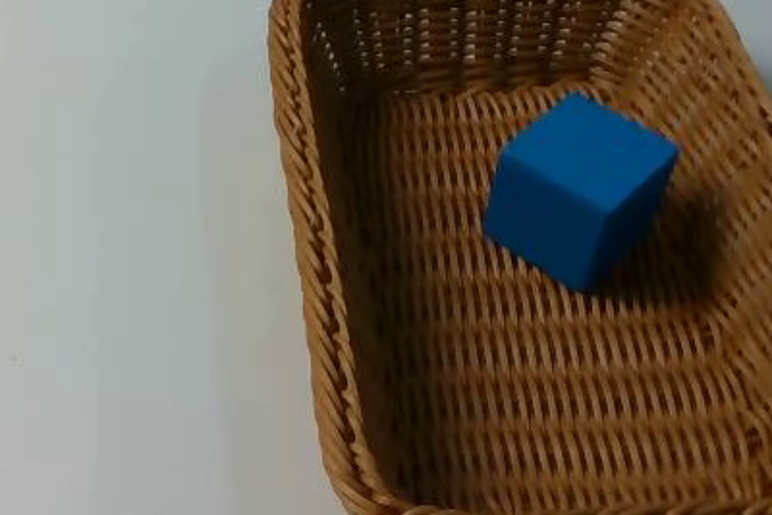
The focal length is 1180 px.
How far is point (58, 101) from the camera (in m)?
0.598
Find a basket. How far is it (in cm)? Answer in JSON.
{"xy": [512, 419], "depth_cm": 45.4}
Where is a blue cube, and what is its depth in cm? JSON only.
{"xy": [581, 178], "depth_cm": 45.8}
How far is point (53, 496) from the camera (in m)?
0.449
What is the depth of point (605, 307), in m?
0.488
